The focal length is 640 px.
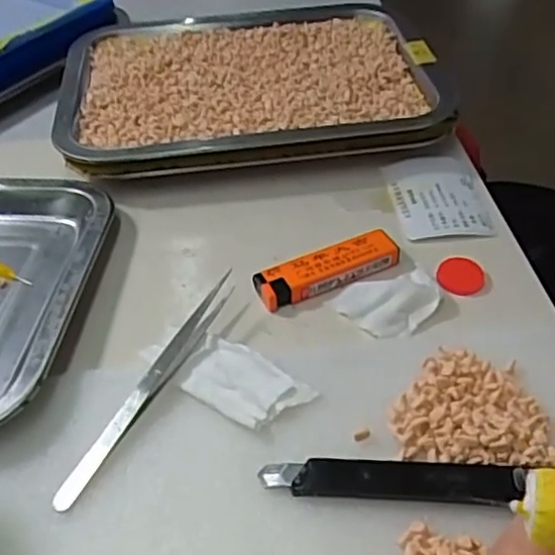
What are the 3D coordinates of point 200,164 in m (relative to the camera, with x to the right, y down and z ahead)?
(-0.048, -0.070, 0.396)

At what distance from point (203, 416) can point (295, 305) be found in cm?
8.5

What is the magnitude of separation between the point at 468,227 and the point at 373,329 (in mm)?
100

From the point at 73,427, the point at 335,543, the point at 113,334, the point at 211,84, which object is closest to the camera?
the point at 335,543

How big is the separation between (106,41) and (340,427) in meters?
0.365

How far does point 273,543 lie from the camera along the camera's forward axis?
0.247 meters

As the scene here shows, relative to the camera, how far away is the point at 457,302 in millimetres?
339

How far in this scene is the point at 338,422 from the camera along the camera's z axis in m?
0.283

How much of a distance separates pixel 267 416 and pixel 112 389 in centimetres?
7.5

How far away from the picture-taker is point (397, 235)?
37.8cm

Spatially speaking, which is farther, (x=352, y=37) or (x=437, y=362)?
(x=352, y=37)

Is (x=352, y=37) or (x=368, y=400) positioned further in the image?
(x=352, y=37)

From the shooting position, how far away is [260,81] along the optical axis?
0.451 metres

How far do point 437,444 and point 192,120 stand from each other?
0.855 feet

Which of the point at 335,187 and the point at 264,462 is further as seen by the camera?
the point at 335,187

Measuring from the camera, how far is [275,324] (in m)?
0.331

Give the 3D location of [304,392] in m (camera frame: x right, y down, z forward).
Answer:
(0.012, 0.053, 0.294)

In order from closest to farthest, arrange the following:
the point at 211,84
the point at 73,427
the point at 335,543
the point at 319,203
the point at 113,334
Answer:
1. the point at 335,543
2. the point at 73,427
3. the point at 113,334
4. the point at 319,203
5. the point at 211,84

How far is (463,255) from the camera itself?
363 millimetres

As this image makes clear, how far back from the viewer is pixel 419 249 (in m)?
0.370

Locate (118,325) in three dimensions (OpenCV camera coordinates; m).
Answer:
(-0.082, 0.025, 0.329)

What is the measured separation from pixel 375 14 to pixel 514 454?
0.380 m

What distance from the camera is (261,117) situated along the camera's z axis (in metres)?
0.415
